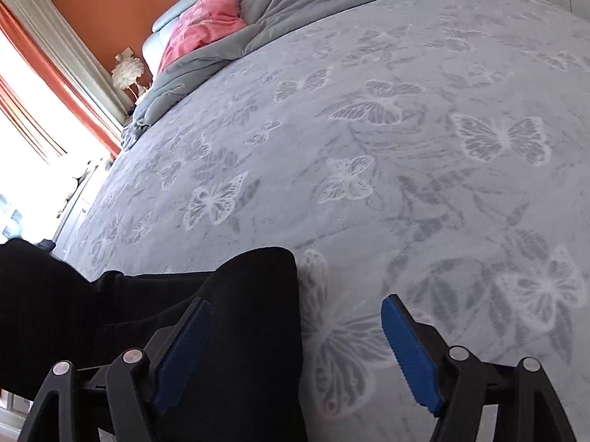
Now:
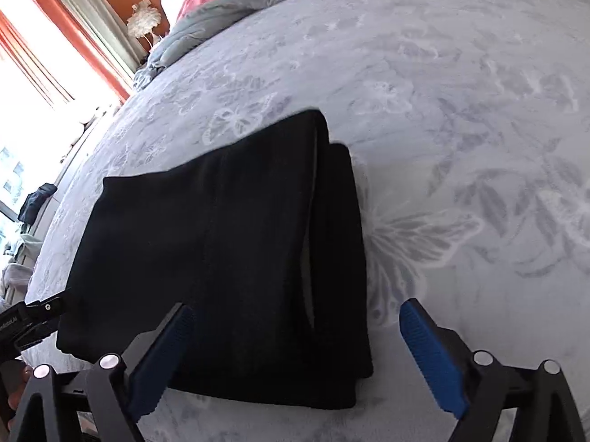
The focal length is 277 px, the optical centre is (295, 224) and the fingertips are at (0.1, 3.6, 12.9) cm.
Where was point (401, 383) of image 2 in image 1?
out of view
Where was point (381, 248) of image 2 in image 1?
[336, 348]
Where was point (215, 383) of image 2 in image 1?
out of view
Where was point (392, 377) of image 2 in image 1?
out of view
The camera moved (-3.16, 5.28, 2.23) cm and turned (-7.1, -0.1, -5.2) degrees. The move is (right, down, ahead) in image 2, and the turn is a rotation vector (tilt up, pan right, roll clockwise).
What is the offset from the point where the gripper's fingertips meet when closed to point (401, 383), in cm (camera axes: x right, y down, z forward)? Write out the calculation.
In image 1: out of view, so can't triangulate
Estimated depth ≈ 11.8 cm
Right of the camera ≈ 5.5 cm
Down from the camera ≈ 8.2 cm
Offset = (right, down, depth) − fingertips = (5.5, 8.2, 11.8) − (0.1, 3.6, 12.9) = (5.4, 4.6, -1.1) cm
Is that point where the fingertips would close? no
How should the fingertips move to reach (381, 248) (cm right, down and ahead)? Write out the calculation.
In image 1: (336, 348)
Lens distortion: too large to triangulate
Estimated depth ≈ 16.6 cm
Right of the camera ≈ 5.4 cm
Down from the camera ≈ 1.5 cm
Offset = (right, down, depth) − fingertips = (5.4, 1.5, 16.6) − (0.1, 3.6, 12.9) = (5.3, -2.1, 3.7) cm
Is that point where the fingertips would close? no
